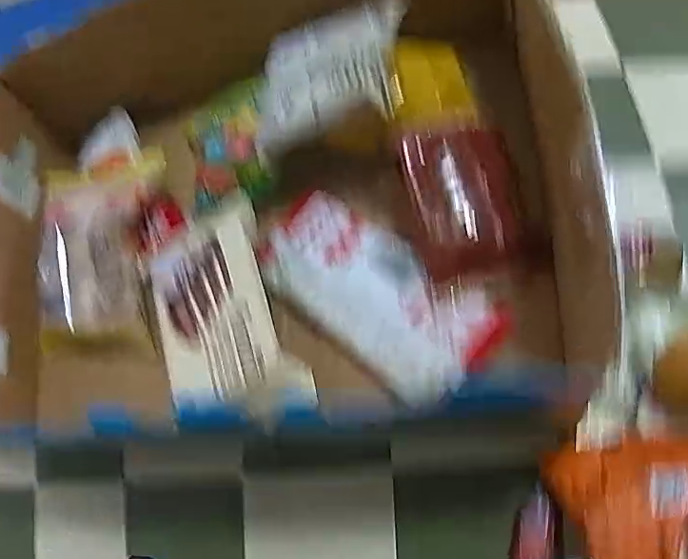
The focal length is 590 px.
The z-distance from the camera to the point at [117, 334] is twelve inches.
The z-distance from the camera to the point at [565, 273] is nine inches.
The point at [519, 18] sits ten inches from the camera.
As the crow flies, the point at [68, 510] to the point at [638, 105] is sixteen inches.
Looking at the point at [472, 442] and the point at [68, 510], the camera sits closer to the point at [472, 442].
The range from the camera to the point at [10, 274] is thirteen inches.
